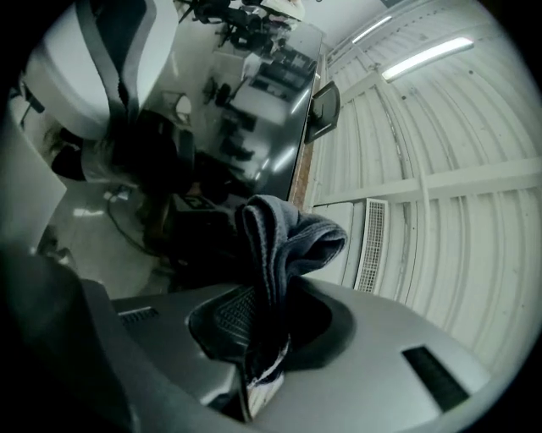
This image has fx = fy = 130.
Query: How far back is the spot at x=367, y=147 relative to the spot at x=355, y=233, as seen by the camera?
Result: Roughly 0.33 m.
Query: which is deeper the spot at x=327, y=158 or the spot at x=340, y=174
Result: The spot at x=327, y=158.
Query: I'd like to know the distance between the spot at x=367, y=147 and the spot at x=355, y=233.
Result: Roughly 1.13 m.
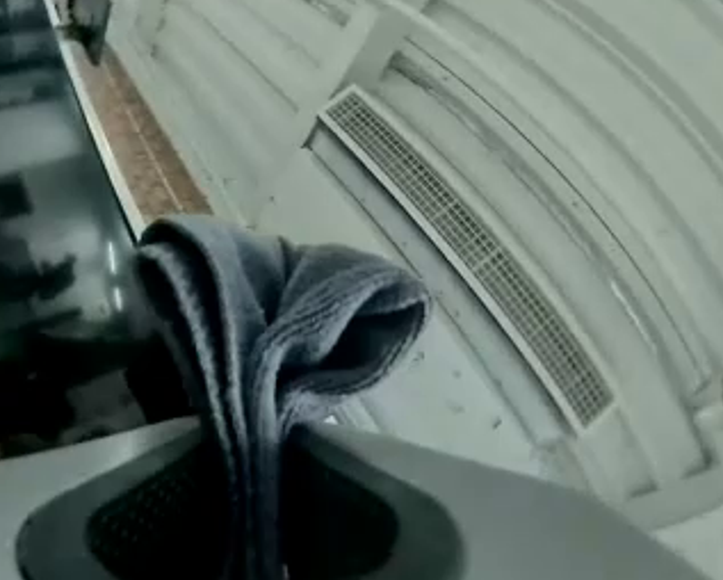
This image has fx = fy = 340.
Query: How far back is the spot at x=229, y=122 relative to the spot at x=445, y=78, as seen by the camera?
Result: Roughly 0.67 m.
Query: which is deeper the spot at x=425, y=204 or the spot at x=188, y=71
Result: The spot at x=188, y=71.
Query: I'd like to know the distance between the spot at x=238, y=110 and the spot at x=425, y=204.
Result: Roughly 1.34 m.
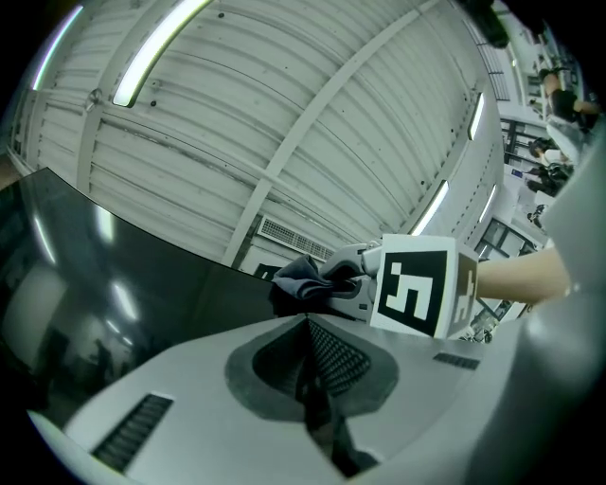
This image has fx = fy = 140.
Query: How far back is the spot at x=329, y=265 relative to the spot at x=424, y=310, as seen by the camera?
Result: Roughly 0.14 m.
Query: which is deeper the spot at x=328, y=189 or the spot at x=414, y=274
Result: The spot at x=328, y=189.
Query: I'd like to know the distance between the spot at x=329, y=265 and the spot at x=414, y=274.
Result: Roughly 0.13 m.
